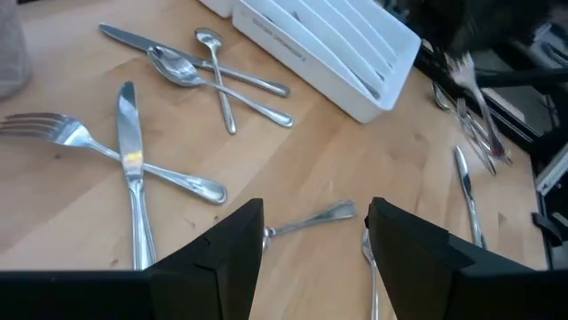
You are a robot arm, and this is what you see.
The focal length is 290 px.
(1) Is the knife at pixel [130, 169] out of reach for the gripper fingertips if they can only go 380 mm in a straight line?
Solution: nope
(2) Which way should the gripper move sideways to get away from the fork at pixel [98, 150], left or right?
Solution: right
